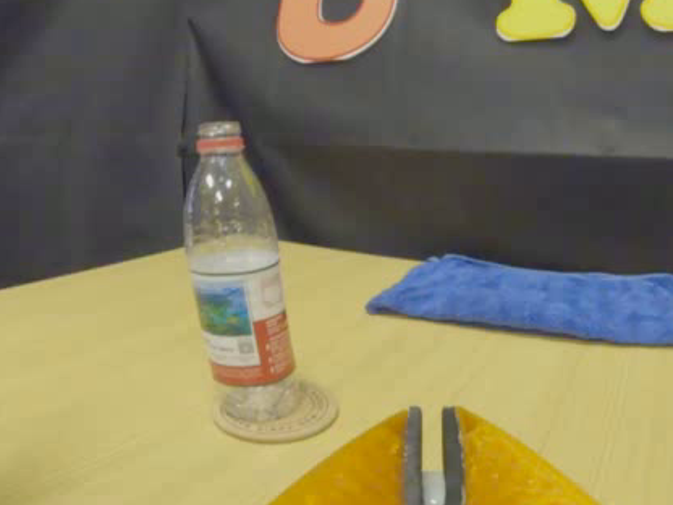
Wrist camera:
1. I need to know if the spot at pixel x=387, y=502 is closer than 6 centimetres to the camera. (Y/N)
N
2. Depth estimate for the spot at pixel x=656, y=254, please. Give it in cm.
Approximately 54.5 centimetres
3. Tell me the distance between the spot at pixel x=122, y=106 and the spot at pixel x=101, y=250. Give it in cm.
Approximately 36.4 centimetres
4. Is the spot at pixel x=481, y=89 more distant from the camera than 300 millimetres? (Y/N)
Y
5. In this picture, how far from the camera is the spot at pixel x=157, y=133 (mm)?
Approximately 1122 millimetres
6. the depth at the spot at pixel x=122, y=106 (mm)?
Approximately 1058 millimetres
